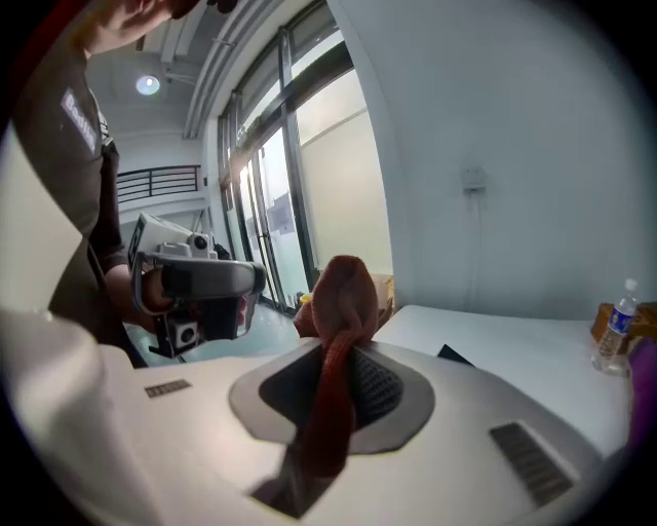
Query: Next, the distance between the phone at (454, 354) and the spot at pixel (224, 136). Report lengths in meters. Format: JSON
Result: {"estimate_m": 4.701}
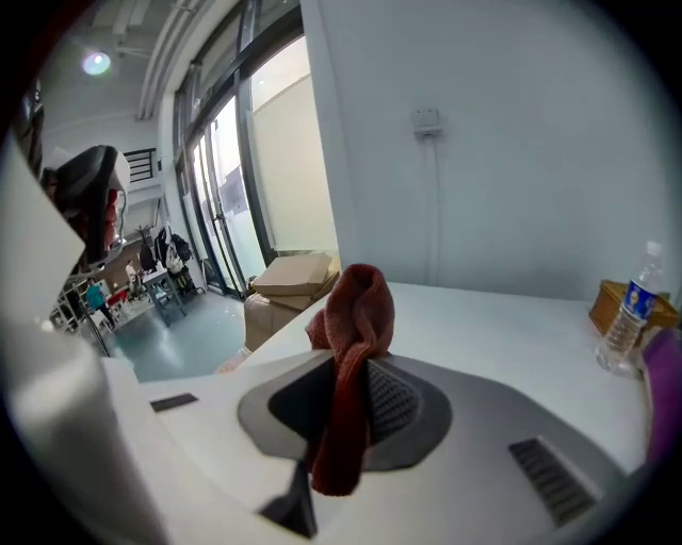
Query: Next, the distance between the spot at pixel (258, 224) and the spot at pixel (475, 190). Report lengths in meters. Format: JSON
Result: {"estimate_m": 1.383}
